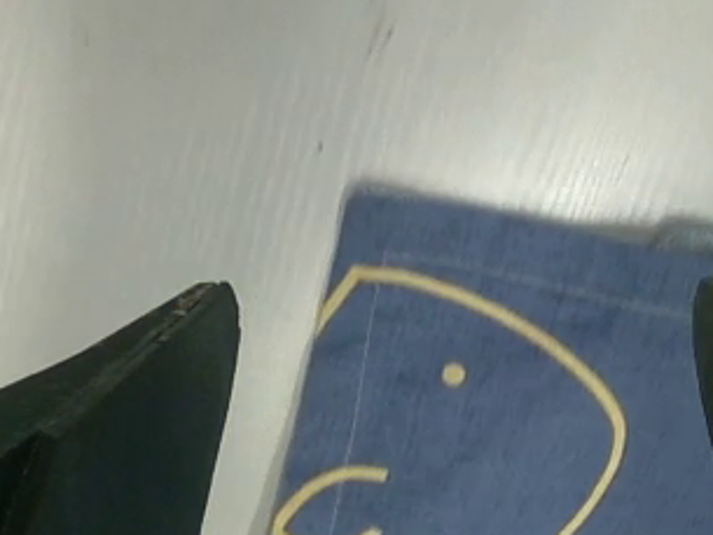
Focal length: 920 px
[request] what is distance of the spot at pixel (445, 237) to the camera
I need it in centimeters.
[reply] 27.1 centimeters
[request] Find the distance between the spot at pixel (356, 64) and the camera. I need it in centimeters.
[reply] 25.3 centimeters
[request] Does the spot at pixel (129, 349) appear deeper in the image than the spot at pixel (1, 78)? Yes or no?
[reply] no
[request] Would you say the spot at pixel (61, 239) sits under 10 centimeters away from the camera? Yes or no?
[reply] no
